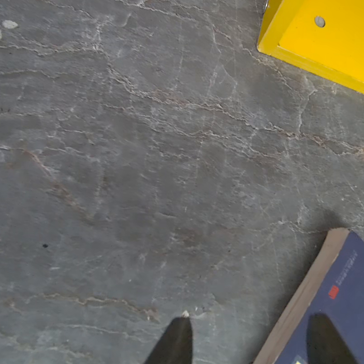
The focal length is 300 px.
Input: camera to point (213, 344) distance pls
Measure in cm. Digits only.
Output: 18.0
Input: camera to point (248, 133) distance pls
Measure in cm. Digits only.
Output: 20.7
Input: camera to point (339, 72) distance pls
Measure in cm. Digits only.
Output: 21.3
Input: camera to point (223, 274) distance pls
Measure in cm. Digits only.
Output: 18.7
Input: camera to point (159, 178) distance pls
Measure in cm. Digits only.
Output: 19.5
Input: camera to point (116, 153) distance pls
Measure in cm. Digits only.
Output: 19.5
